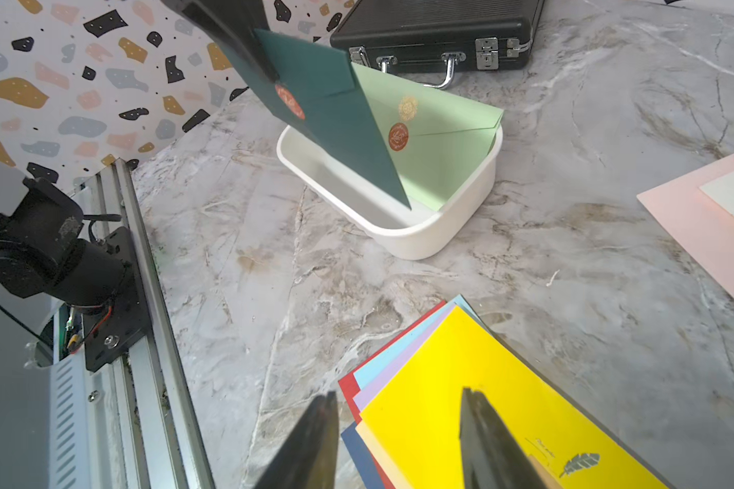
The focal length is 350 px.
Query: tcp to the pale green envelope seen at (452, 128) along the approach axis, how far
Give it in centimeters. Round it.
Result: 28 centimeters.
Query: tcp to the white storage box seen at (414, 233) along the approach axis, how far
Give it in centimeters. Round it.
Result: 18 centimeters.
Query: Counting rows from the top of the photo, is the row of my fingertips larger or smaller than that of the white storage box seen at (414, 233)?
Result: The row number is larger for the fingertips.
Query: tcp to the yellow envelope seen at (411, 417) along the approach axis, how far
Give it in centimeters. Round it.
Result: 10 centimeters.
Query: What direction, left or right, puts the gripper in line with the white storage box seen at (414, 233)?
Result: Right.
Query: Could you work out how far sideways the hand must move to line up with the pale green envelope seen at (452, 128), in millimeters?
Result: Right 50 millimeters.
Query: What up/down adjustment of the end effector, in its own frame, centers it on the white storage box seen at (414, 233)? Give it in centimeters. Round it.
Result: Down 5 centimeters.
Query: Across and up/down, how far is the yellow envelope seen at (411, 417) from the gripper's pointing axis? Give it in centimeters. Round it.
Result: Right 1 centimeter, down 15 centimeters.
